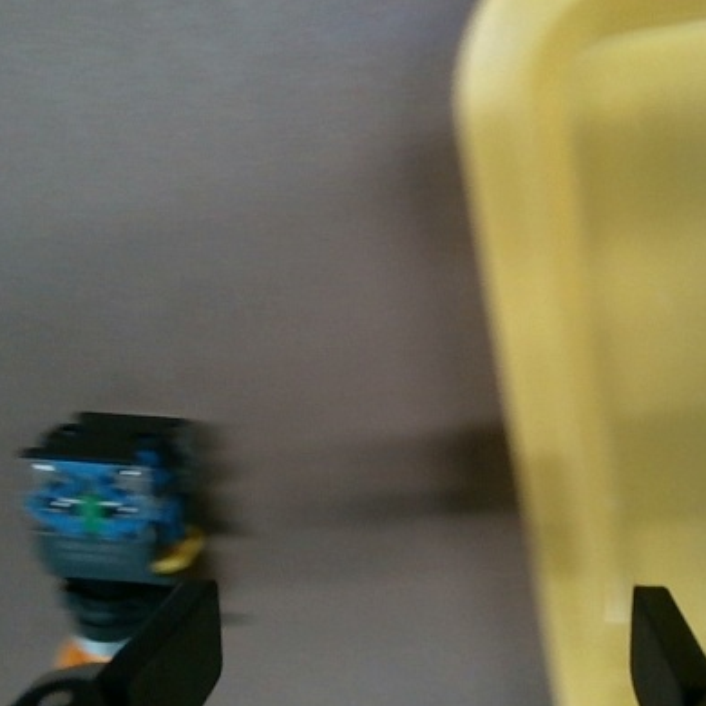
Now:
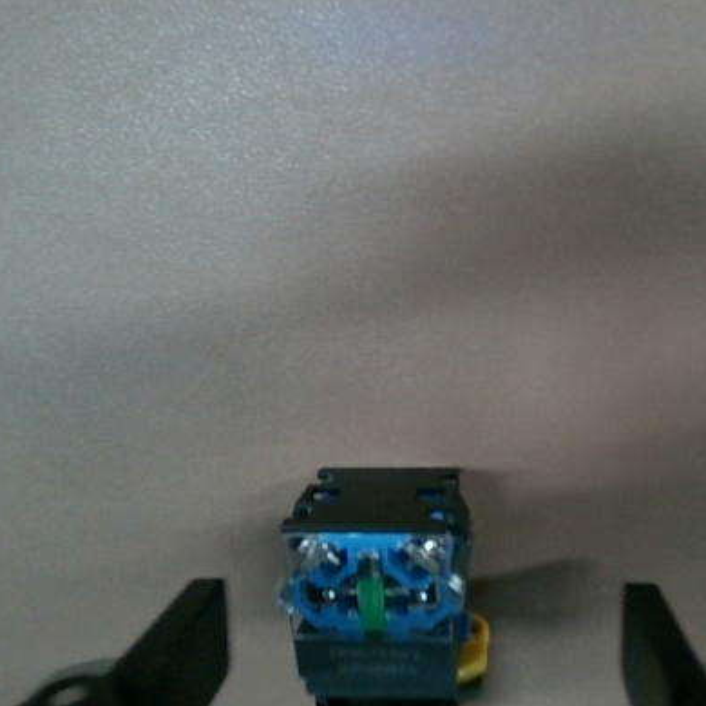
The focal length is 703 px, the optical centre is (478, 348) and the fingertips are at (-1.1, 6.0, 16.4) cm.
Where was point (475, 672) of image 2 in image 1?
[177, 566]
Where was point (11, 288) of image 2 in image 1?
out of view
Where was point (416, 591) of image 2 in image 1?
[122, 505]
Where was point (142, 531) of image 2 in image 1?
out of view
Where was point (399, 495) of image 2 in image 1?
[120, 436]
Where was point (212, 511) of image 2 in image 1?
out of view
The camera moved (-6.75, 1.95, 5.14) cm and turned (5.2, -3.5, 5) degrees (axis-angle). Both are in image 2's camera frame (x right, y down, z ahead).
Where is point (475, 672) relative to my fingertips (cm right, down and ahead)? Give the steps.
In image 1: (177, 566)
Lens distortion: small
With the camera's turn undone = (177, 566) rotated by (-5.2, 3.5, -5) degrees = (240, 656)
Disparity in x = 240 - 475 = -235 px
Pixels from centre = 240 - 478 = -238 px
Depth = (focal length * move right - pixels from centre * move ahead) / disparity = (703 * (-6.75) - (-238) * 5.14) / (-235) = (-4745.25 - (-1223.32)) / (-235) = -3521.93 / (-235) = 15.0 cm
Right of the camera = (x - centre x) * depth / focal length = (475 - 478) * 15.0 / 703 = -0.1 cm
Down from the camera = (y - centre y) * depth / focal length = (672 - 348) * 15.0 / 703 = 6.9 cm
Offset = (right, down, depth) - fingertips = (-0.1, 6.9, 15.0) - (-1.1, 6.0, 16.4) = (1.0, 0.9, -1.4) cm
Would closing now pinch that exact spot? yes
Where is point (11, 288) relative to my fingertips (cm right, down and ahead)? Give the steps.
In image 1: out of view, so can't triangulate
Depth by eye: about 15.2 cm
Right of the camera = (x - centre x) * depth / focal length = (11 - 478) * 15.2 / 703 = -10.1 cm
Down from the camera = (y - centre y) * depth / focal length = (288 - 348) * 15.2 / 703 = -1.3 cm
Offset = (right, down, depth) - fingertips = (-10.1, -1.3, 15.2) - (-1.1, 6.0, 16.4) = (-9.0, -7.3, -1.2) cm
Would closing now pinch that exact spot? no
